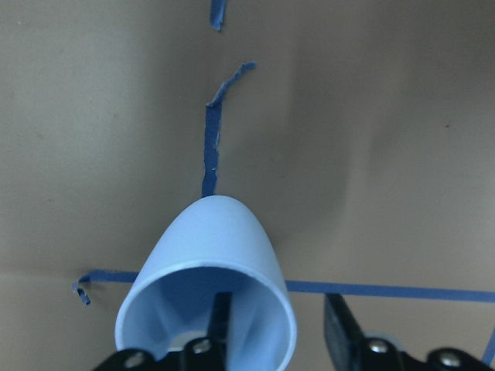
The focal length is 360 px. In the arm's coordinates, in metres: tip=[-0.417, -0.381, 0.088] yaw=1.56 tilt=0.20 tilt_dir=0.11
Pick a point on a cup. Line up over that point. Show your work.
Cup: at (215, 249)
Where the gripper would land: (263, 224)
Error right in the picture ≈ -0.026 m
Error up in the picture ≈ 0.030 m (measured parallel to the ground, though from here the point appears below the landing spot)
Picture right, in the arm's axes = (cos(yaw), sin(yaw)) = (cos(1.56), sin(1.56)) = (0.011, 1.000)
Picture up, in the arm's axes = (-sin(yaw), cos(yaw)) = (-1.000, 0.011)
Move = error right * picture right + error up * picture up = -0.026 * (0.011, 1.000) + 0.030 * (-1.000, 0.011) = (-0.030, -0.026) m
New position = tip + move = (-0.417, -0.381) + (-0.030, -0.026) = (-0.447, -0.407) m
Length of the move = sqrt((-0.030)^2 + (-0.026)^2) = 0.040 m
Lined up before the move (within 0.02 m)? 0.040 >= 0.02, so no
